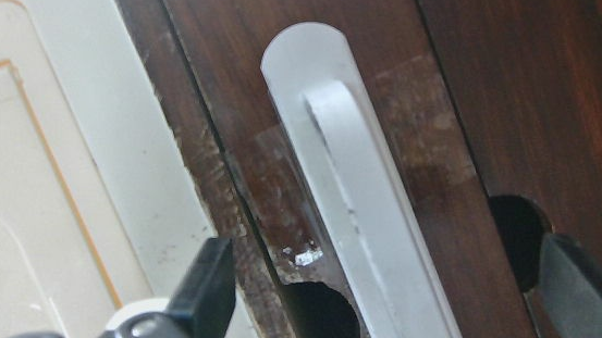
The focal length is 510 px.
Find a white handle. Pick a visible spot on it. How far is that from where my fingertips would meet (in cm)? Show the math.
Where the fingertips would meet: at (386, 233), depth ≈ 15.9 cm
White handle: at (363, 211), depth ≈ 14.2 cm
Ahead = object depth − fingertip depth = 14.2 − 15.9 = -1.7 cm
Right of the fingertips ≈ -0.8 cm
Down from the fingertips ≈ -1.0 cm
Distance = √(ahead² + right² + down²) = √((-1.7)² + (-0.8)² + (-1.0)²) = 2.1 cm
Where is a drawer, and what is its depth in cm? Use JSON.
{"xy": [482, 14], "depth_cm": 18.0}
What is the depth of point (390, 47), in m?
0.18
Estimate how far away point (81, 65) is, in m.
0.17
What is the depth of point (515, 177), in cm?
18.5
